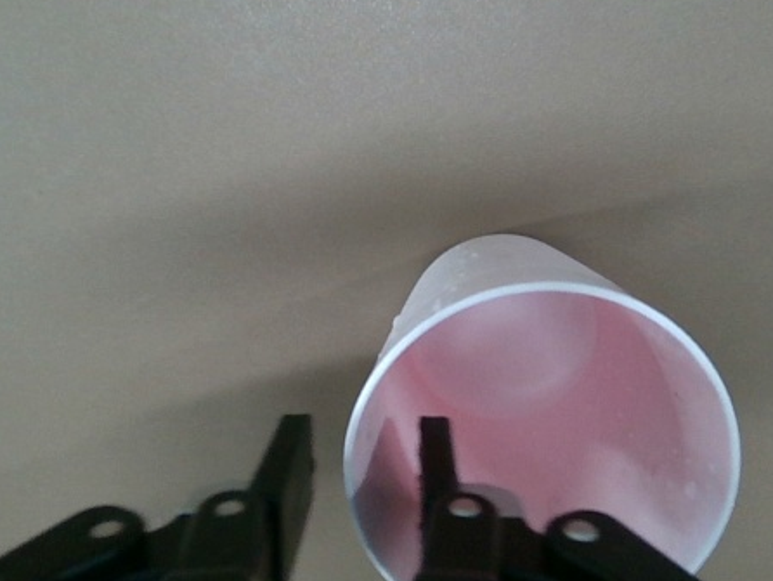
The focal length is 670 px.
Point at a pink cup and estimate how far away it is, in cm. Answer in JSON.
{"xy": [579, 399], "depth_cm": 19.4}
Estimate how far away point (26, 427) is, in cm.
21.7
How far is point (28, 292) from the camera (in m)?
0.208
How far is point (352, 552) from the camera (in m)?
0.222
